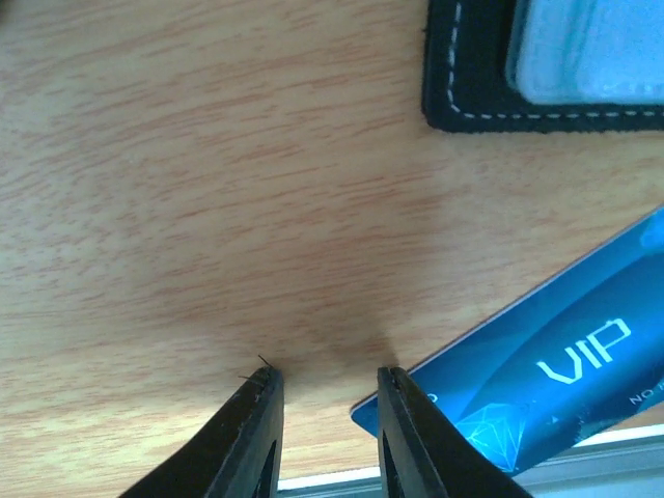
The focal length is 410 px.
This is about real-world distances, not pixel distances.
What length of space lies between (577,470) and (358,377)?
0.10m

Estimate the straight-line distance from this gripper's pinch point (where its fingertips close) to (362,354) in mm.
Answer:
12

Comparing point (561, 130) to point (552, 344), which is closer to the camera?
point (561, 130)

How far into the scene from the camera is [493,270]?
82mm

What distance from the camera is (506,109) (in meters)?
0.06

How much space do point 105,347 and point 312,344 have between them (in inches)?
1.80

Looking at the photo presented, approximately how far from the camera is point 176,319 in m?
0.09

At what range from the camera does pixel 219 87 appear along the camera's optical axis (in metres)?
0.06

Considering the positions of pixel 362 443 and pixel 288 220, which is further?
pixel 362 443

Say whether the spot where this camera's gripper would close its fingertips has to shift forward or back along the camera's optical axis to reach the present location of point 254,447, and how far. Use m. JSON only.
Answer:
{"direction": "back", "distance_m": 0.027}

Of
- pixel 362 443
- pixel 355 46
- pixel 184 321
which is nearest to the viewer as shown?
pixel 355 46

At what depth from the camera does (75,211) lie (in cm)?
7.3

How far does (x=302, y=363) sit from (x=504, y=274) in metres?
0.05

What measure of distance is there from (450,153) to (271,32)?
0.114 feet

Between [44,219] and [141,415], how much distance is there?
5.4 cm

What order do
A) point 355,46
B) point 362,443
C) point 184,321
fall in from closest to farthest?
point 355,46
point 184,321
point 362,443

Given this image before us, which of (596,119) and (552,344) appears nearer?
(596,119)

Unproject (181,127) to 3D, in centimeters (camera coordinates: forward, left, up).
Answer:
(6.6, 2.4, 1.9)

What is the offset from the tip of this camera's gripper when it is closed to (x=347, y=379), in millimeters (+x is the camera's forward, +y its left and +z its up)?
(0, -4, 2)

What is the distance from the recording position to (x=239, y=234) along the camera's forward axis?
0.08 metres

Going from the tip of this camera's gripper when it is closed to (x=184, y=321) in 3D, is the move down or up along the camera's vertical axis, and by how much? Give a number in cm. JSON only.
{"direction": "up", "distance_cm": 1.8}

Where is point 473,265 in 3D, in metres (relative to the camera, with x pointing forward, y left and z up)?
(0.081, -0.029, -0.004)

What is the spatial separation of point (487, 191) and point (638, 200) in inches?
1.15

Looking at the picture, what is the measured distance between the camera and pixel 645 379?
0.10 metres

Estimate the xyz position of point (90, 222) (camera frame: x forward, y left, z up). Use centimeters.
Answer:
(7.4, 4.4, 0.4)

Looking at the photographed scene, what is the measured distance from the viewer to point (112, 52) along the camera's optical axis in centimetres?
6.1

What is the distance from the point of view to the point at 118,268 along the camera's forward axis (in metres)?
0.08
